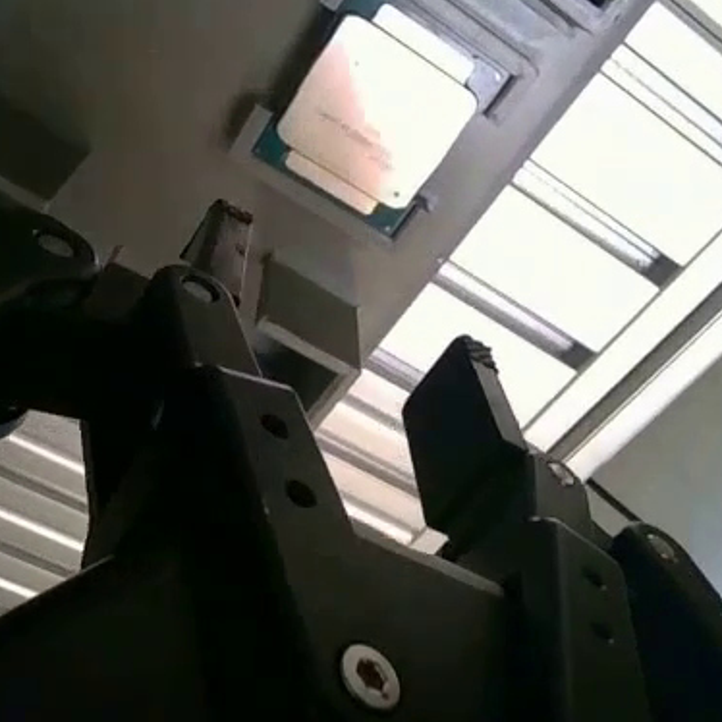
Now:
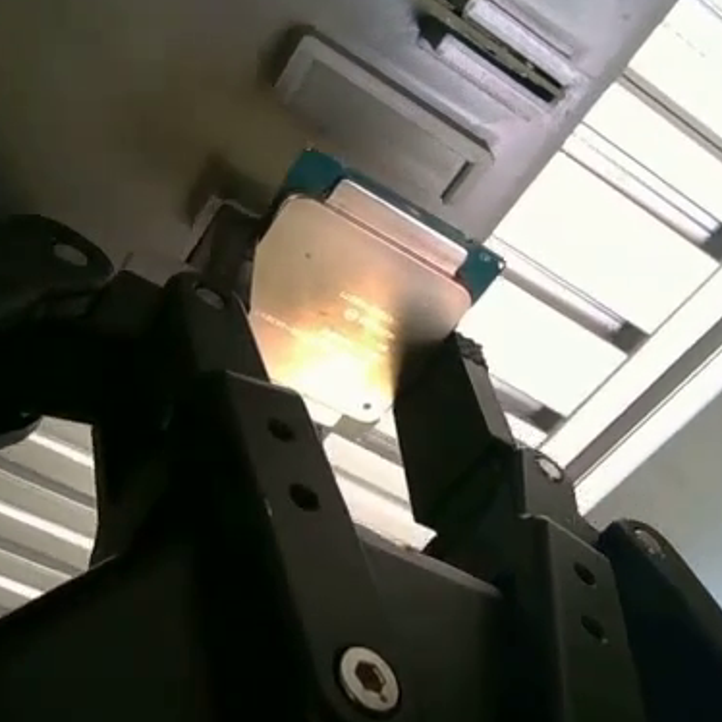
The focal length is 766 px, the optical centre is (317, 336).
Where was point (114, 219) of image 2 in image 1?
[153, 136]
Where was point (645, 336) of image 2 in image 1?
[678, 269]
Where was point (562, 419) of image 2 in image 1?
[593, 356]
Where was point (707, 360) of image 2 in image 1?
out of view
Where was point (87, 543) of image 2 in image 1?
hidden
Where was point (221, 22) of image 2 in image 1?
out of view
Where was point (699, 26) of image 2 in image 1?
out of view
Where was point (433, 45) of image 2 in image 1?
out of view
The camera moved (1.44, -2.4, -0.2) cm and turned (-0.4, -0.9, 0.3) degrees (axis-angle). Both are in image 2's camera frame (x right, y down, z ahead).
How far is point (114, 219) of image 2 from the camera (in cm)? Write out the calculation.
Match in image 1: (153, 136)
Lens distortion: small
Corrected for the turn = (153, 136) rotated by (0.4, 0.9, -0.3) degrees = (164, 132)
Shift in y = 132 − 219 = -87 px
Pixels from centre = 132 − 336 = -204 px
Depth = (focal length × move down − pixels from centre × move ahead) / shift = (766 × (-2.4) − (-204) × (-0.2)) / (-87) = (-1838.4 − 40.8) / (-87) = -1879.2 / (-87) = 21.6 cm
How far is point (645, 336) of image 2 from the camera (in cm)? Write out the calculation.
Match in image 1: (678, 269)
Lens distortion: small
Corrected for the turn = (678, 269) rotated by (0.4, 0.9, -0.3) degrees = (693, 261)
Shift in y = 261 − 336 = -75 px
Pixels from centre = 261 − 336 = -75 px
Depth = (focal length × move down − pixels from centre × move ahead) / shift = (766 × (-2.4) − (-75) × (-0.2)) / (-75) = (-1838.4 − 15) / (-75) = -1853.4 / (-75) = 24.7 cm
